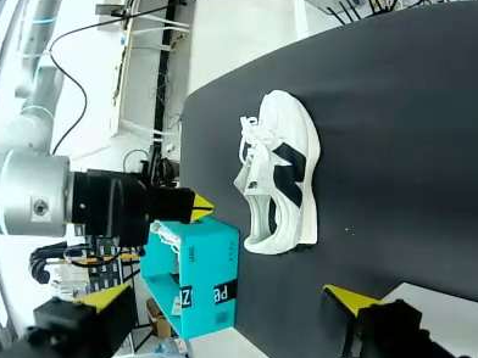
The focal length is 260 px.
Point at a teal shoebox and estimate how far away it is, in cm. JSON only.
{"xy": [195, 279], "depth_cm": 57.4}
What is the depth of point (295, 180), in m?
0.400
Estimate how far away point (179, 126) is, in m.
2.895
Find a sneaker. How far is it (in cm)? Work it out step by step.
Location: (279, 145)
Edge pixels: (241, 171), (313, 174)
Span in pixels = sqrt((313 - 241)**2 + (174 - 171)**2) = 72 px
Physical span ~ 12.2 cm
Depth = focal length * physical span / span in pixels = 260 * 12.2 / 72 = 44.1 cm
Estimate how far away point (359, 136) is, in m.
0.345
